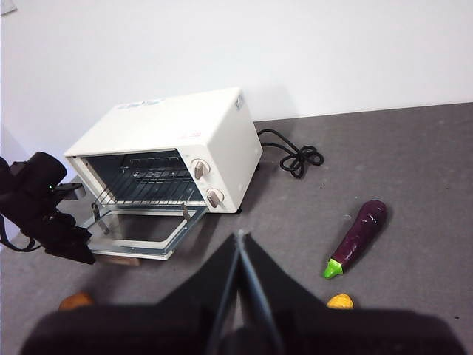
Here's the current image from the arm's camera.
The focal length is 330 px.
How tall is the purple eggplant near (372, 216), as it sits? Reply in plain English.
It stands 41 millimetres high.
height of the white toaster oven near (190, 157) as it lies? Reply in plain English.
It stands 204 millimetres high.
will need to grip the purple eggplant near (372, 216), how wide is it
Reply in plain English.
The purple eggplant near (372, 216): about 35 millimetres.
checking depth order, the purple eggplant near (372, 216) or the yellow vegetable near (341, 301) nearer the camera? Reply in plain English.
It's the yellow vegetable.
